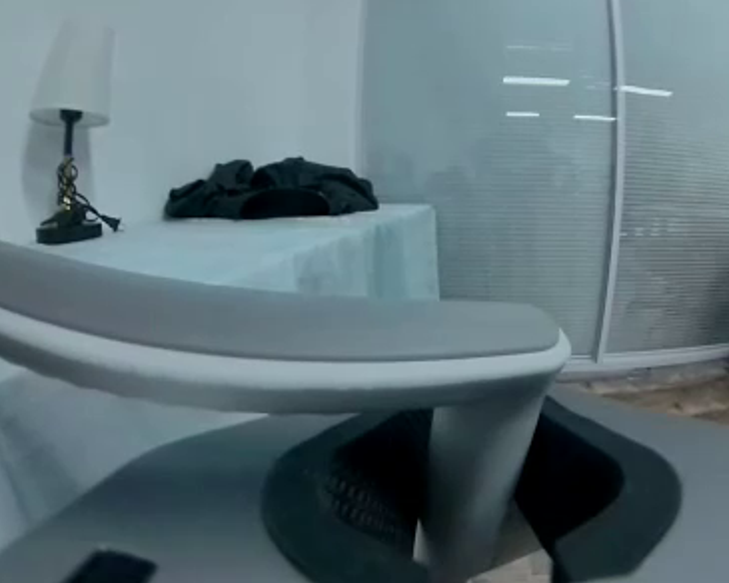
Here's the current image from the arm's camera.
| closest between the point at [560, 28] and the point at [380, 264] | The point at [380, 264]. |
| measured depth of the point at [418, 18] | 891 mm. |
| camera range to the point at [586, 210] | 912 mm. |
| the point at [572, 110] depth (from camera) | 806 mm. |
| the point at [502, 104] camera depth | 898 mm. |
| viewer distance to the point at [696, 280] | 803 mm. |
| the point at [572, 110] ↔ the point at [560, 28] distance | 352 mm. |
